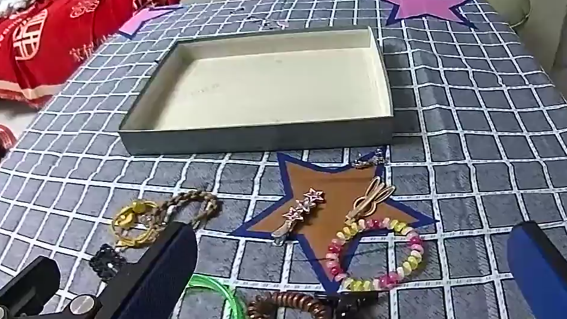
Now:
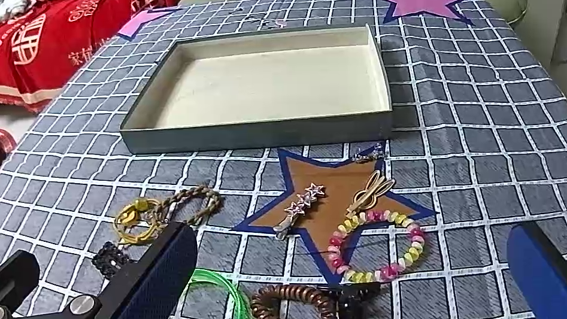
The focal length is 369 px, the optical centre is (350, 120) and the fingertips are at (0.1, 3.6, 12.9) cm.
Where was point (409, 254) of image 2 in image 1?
[408, 262]
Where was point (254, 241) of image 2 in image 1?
[251, 246]
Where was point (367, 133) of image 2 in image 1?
[368, 138]
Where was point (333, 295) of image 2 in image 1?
[331, 304]
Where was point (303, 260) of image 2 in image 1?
[301, 267]
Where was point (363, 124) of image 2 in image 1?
[363, 129]
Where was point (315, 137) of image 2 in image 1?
[315, 142]
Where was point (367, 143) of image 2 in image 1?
[367, 149]
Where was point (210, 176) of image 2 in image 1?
[208, 180]
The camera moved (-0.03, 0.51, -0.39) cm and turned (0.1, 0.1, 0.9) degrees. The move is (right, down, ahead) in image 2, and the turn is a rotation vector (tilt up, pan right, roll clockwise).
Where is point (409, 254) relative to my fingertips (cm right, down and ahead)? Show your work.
In image 1: (408, 262)
Lens distortion: small
Without the rotation = (408, 262) rotated by (-0.1, -0.1, -0.9) degrees = (410, 262)
Parallax in y = 262 - 254 = 8 px, too small to triangulate
Estimated depth ~ 25.5 cm
Right of the camera ~ 4.3 cm
Down from the camera ~ 9.7 cm
From the fingertips = (right, down, depth) - fingertips = (4.3, 9.7, 25.5) - (0.1, 3.6, 12.9) = (4.2, 6.1, 12.6) cm
Between the fingers? no
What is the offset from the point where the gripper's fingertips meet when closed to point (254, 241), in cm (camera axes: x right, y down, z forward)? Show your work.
In image 1: (251, 246)
Lens distortion: small
Without the rotation = (251, 246) rotated by (-0.1, -0.1, -0.9) degrees = (252, 248)
Parallax in y = 248 - 241 = 7 px, too small to triangulate
Estimated depth ~ 27.8 cm
Right of the camera ~ -7.7 cm
Down from the camera ~ 9.7 cm
From the fingertips = (right, down, depth) - fingertips = (-7.7, 9.7, 27.8) - (0.1, 3.6, 12.9) = (-7.8, 6.1, 14.9) cm
Between the fingers? no
